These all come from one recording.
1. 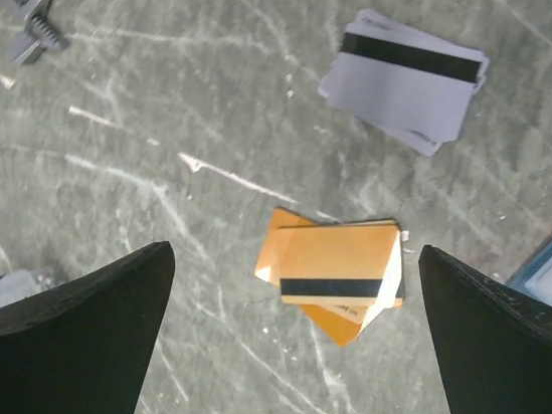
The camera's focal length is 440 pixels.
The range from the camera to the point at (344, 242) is 28.9 centimeters.
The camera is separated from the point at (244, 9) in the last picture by 29.8 centimeters.
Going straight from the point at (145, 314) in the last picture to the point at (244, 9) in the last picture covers 23.8 centimeters.
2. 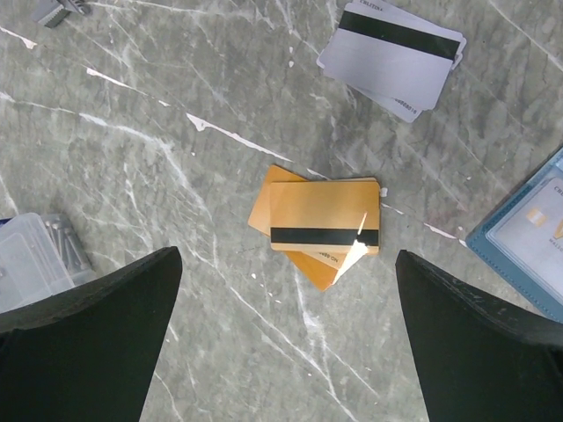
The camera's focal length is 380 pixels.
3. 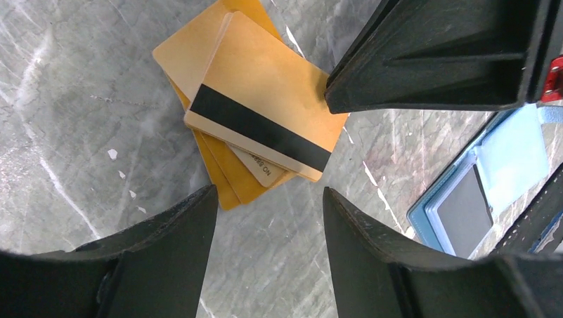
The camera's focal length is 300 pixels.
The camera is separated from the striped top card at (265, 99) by 14.9 centimeters.
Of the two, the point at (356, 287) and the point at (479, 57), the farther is the point at (479, 57).
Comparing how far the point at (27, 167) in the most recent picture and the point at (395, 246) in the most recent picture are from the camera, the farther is the point at (27, 167) in the most recent picture.
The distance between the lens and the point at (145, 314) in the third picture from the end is 13.0 centimeters.
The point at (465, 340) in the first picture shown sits 10.3 centimeters from the camera.
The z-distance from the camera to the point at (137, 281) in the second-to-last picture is 11.5 centimeters.
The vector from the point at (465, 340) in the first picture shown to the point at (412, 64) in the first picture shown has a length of 19.9 centimeters.
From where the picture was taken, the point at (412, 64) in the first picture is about 25.7 centimeters away.
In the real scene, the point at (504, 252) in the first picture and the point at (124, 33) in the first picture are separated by 31.3 centimeters, point to point.
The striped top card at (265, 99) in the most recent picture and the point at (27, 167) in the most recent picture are 10.2 centimeters apart.
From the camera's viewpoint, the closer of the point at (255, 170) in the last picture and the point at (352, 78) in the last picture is the point at (352, 78) in the last picture.
